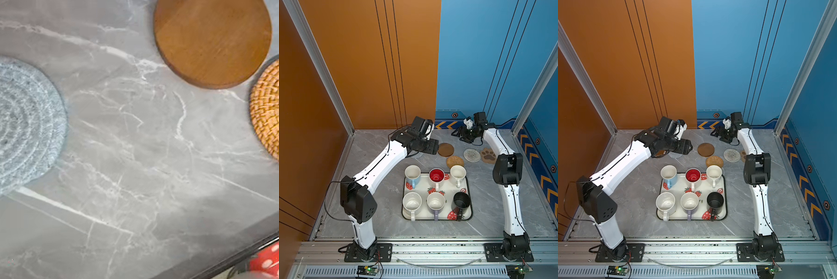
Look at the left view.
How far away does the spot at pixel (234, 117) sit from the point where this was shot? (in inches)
13.4in
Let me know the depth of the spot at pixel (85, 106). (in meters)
0.348m
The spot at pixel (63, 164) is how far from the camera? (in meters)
0.341m
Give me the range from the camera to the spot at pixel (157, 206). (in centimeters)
33.0cm
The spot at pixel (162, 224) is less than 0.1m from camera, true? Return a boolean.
False
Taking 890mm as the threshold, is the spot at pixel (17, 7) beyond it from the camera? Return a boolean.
False
